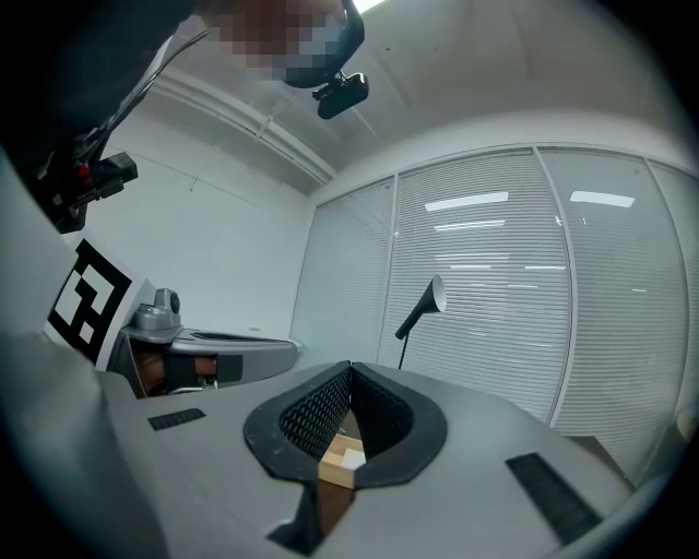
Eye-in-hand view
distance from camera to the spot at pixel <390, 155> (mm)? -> 1365 mm or so.
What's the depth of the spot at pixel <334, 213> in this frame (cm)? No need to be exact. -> Close to 168 cm.
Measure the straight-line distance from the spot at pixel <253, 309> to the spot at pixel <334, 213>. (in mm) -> I'd say 1290 mm.
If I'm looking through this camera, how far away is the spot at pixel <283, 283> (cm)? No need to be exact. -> About 173 cm.
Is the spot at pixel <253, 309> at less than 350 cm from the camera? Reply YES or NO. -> YES
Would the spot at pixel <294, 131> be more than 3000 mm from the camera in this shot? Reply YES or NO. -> NO
